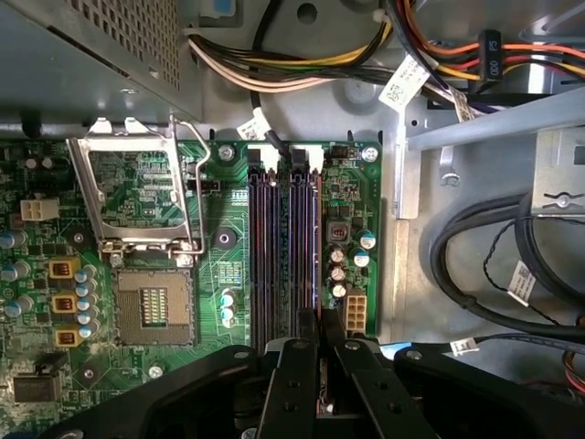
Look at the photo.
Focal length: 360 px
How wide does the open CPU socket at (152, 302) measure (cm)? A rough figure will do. 4cm
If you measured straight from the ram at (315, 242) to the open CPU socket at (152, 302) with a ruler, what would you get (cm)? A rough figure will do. 9cm
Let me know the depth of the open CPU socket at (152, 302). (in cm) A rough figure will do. 19cm
